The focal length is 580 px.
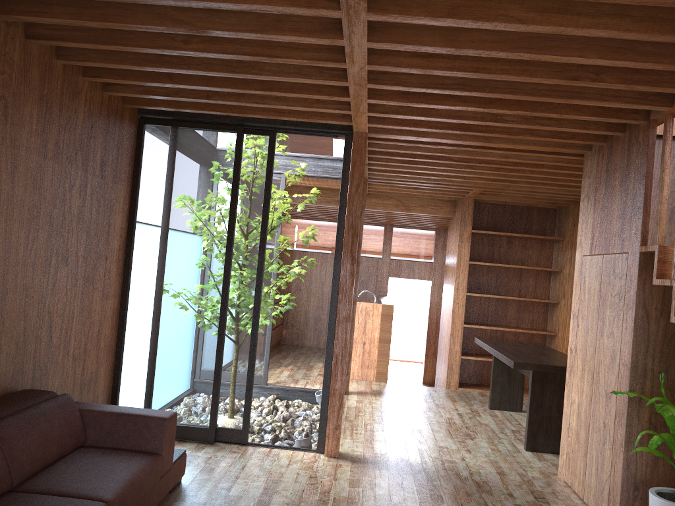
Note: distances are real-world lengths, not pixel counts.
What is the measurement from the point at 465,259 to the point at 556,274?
46.3 inches

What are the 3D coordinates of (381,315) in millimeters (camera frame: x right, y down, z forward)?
(412, 709, 7034)

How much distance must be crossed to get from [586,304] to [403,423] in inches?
80.3

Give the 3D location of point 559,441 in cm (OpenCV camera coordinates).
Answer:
(169, 147, 465)

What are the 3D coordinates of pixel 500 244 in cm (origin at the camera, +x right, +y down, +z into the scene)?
(194, -15, 737)

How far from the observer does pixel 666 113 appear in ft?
10.1

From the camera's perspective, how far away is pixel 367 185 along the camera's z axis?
670 centimetres

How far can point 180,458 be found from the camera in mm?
3311

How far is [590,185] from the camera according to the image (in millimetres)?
4029

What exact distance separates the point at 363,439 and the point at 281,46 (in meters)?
3.07

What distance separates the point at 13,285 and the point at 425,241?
730cm

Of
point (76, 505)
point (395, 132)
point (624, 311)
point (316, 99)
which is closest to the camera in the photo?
point (76, 505)

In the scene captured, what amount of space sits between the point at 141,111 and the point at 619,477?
3.86m

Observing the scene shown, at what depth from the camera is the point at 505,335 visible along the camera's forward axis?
7.34 metres

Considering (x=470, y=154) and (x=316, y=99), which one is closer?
(x=316, y=99)

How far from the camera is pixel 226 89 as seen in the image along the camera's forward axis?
338cm

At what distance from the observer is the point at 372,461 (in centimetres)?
408

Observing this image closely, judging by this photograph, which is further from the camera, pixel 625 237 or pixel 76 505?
pixel 625 237

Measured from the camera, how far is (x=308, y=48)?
9.11 ft

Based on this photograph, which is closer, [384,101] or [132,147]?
[384,101]

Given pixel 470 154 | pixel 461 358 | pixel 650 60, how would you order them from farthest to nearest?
pixel 461 358, pixel 470 154, pixel 650 60

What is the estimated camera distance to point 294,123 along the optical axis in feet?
13.6

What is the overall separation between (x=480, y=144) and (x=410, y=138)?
1.64 ft
